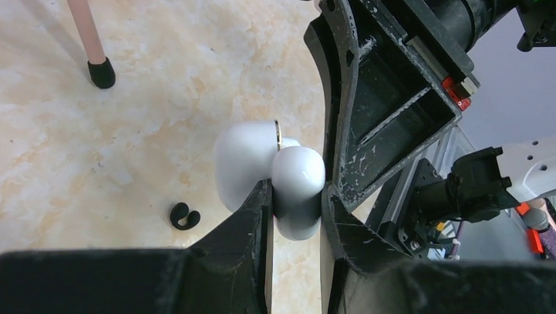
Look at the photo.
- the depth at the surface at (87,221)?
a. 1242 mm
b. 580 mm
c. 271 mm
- c.
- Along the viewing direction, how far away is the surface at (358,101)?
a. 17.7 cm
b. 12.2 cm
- a.
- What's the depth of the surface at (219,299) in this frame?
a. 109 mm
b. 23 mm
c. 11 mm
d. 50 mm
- d.
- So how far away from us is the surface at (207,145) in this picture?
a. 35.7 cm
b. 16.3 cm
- a.
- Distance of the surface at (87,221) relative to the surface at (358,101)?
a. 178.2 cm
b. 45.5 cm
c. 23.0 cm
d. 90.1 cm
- c.
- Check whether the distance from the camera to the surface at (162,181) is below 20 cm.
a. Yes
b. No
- b.
